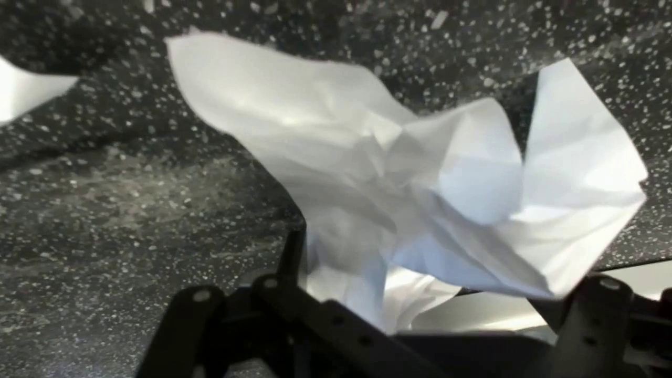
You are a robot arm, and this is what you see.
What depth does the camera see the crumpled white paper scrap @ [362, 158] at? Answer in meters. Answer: 0.139
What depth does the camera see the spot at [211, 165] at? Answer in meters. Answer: 0.144
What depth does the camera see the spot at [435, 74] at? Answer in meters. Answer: 0.122
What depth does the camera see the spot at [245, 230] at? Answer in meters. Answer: 0.174
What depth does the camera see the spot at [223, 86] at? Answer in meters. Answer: 0.120
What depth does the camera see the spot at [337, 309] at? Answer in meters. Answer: 0.094
